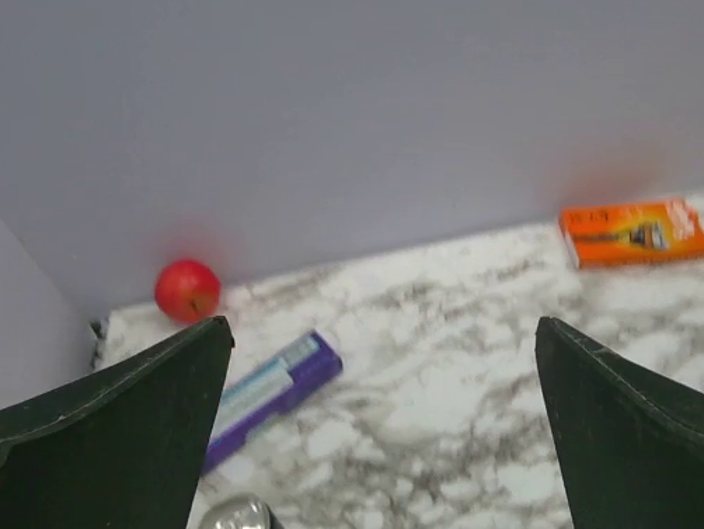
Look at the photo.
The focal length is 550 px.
Is the pixel column number of the orange razor box near (x=641, y=232) lower than that of the image's centre column?
No
Would turning the camera right swing it toward or away from the orange razor box near (x=641, y=232)?
Toward
